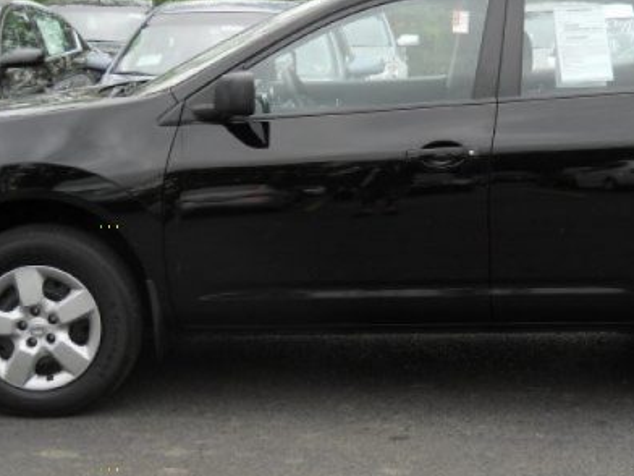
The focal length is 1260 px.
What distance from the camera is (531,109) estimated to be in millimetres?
4769

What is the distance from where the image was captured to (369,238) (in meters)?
4.78

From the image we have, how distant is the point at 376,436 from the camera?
187 inches

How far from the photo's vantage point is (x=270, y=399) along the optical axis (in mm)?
5201

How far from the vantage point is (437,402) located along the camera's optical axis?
16.8 ft

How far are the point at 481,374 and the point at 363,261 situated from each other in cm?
100

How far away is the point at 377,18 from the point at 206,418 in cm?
169

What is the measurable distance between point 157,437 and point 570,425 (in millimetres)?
1549

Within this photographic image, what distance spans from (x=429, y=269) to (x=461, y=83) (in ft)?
2.39

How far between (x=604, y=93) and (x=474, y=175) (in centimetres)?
61

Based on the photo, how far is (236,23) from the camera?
10.3 metres

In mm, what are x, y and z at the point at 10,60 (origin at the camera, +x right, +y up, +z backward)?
(-2174, 1265, -9139)

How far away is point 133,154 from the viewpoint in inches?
190

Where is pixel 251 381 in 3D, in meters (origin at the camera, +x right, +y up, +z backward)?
(-0.27, -0.60, -5.44)

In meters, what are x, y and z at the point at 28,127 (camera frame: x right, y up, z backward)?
(-1.09, 0.42, -4.90)

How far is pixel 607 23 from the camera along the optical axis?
4.88 metres

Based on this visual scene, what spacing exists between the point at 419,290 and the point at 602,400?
95cm

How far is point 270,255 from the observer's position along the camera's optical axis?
190 inches
